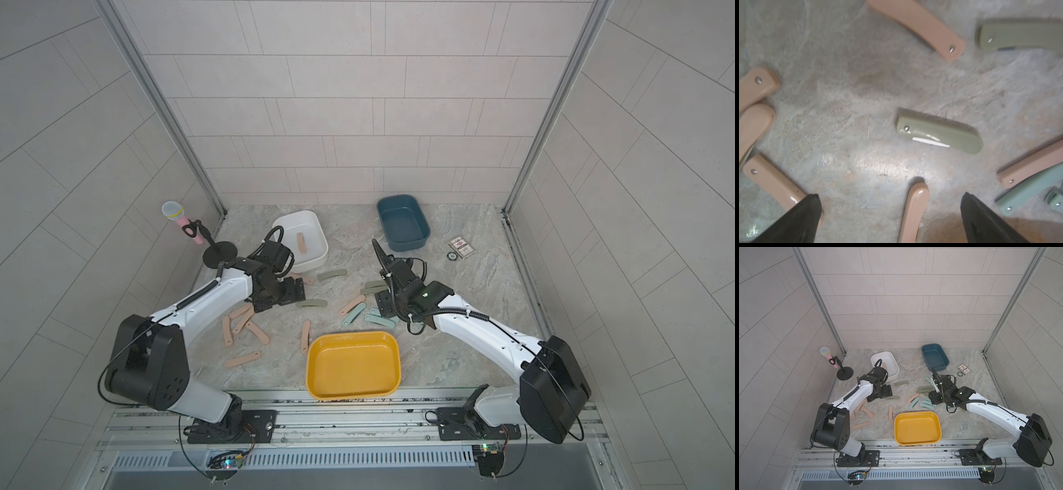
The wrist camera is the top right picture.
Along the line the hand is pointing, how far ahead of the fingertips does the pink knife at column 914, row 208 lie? Estimated 4.6 centimetres.
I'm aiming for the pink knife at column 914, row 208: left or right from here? Right, judging by the image.
